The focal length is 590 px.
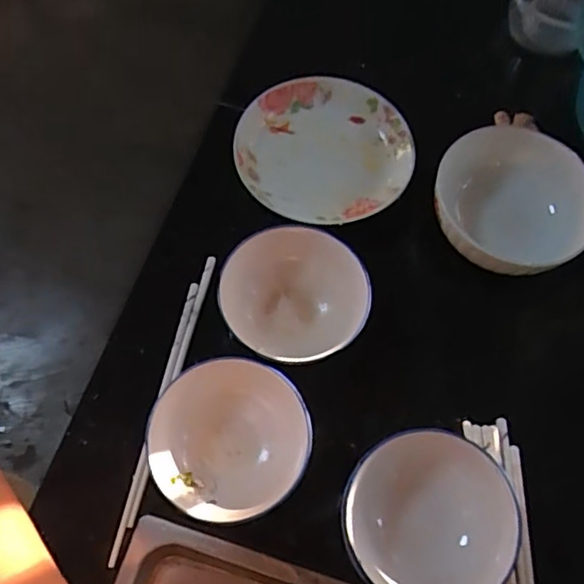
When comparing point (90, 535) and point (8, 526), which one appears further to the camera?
point (90, 535)

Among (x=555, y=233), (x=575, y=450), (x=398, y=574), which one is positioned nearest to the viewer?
(x=398, y=574)

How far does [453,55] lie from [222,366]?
0.52 meters

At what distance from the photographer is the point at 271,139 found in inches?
24.22

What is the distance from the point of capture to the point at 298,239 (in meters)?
0.52

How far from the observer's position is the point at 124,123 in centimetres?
149.6

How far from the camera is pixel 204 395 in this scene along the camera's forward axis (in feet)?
1.59

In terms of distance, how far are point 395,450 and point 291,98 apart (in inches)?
14.94

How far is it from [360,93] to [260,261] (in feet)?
0.75

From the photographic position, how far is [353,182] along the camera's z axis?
60.2cm

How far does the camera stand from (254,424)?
0.48m

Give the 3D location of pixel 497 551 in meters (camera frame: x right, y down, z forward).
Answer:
(0.145, 0.182, 0.415)

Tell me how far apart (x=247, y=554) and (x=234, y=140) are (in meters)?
0.38

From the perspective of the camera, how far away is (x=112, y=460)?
505mm

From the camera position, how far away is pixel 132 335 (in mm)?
541

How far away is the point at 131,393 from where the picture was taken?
520 millimetres

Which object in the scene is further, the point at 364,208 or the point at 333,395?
the point at 333,395

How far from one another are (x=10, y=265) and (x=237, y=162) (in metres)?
1.04

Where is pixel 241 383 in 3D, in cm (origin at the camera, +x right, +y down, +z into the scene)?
(-4.1, 7.5, 48.2)

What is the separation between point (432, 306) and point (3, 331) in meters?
1.06

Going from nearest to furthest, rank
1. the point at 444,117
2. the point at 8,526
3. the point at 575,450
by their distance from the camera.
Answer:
the point at 8,526 < the point at 575,450 < the point at 444,117

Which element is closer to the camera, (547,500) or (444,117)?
(547,500)

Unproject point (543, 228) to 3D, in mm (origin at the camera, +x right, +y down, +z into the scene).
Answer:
(235, -59, 551)
